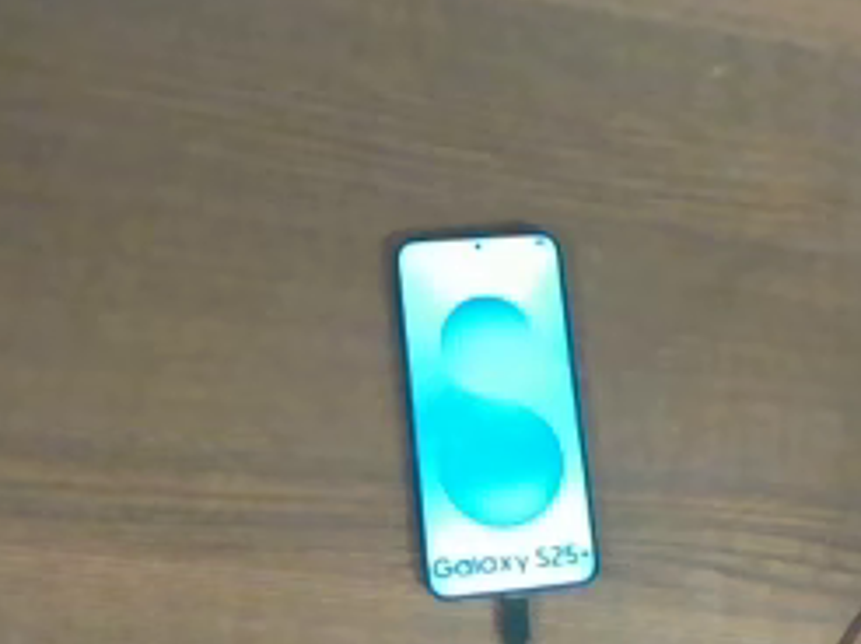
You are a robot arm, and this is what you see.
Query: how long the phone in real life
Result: End to end, the phone spans about 6.3 inches.
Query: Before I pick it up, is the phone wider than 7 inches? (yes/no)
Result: No
